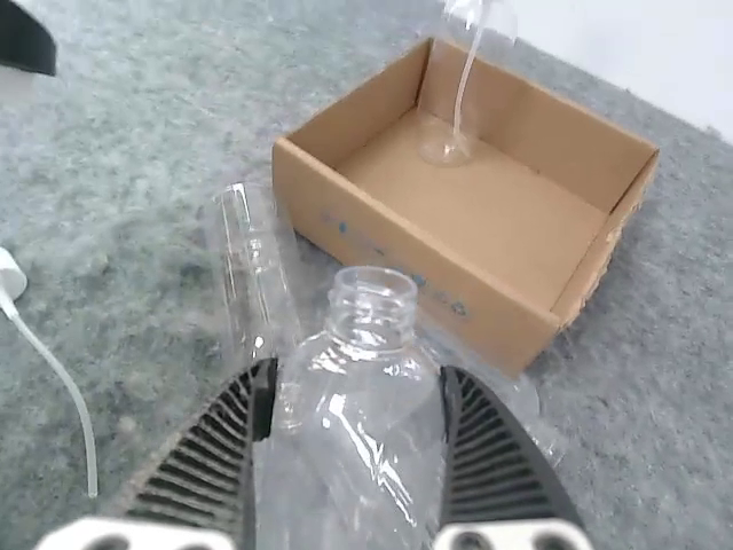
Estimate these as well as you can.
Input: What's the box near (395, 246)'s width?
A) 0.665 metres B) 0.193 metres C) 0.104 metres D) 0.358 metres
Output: B
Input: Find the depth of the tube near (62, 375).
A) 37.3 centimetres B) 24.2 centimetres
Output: B
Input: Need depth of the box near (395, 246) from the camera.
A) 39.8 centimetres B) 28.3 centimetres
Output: B
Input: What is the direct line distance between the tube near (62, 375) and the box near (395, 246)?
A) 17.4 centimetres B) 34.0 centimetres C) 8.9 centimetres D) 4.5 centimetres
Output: A
